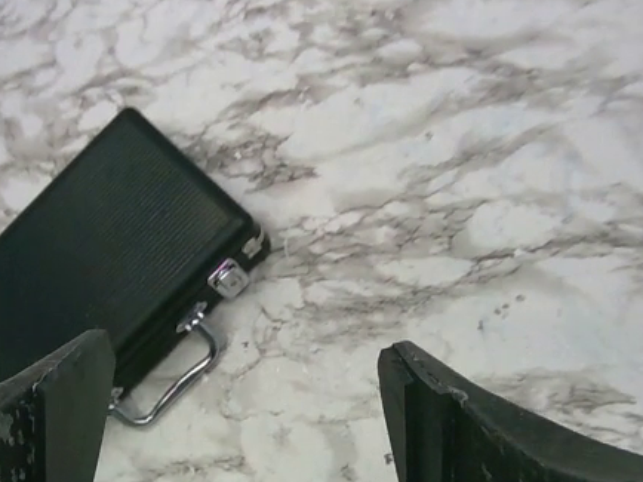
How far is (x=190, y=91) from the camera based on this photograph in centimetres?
63.6

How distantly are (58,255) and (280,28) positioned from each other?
0.33m

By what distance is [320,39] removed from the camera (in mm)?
612

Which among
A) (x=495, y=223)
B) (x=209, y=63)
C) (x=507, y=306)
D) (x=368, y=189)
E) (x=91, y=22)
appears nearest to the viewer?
(x=507, y=306)

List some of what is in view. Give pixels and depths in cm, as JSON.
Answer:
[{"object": "case", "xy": [88, 270], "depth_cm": 49.8}]

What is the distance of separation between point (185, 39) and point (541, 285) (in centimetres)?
47.2

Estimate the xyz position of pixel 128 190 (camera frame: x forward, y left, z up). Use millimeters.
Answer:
(521, 177, 46)

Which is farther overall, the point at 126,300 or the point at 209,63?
the point at 209,63

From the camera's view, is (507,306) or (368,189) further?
(368,189)

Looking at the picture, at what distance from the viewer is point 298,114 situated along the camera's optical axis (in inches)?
22.89

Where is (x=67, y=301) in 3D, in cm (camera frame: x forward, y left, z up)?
(49.2, 22.4, -5.3)

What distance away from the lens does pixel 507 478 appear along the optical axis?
0.07 metres

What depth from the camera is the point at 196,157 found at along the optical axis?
0.60 metres

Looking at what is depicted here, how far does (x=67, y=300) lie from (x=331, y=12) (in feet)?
1.29

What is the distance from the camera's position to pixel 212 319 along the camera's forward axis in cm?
51.6

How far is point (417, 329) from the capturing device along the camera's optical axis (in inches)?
18.21

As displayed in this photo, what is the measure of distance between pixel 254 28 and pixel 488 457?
63.0cm

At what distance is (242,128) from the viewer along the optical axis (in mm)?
595
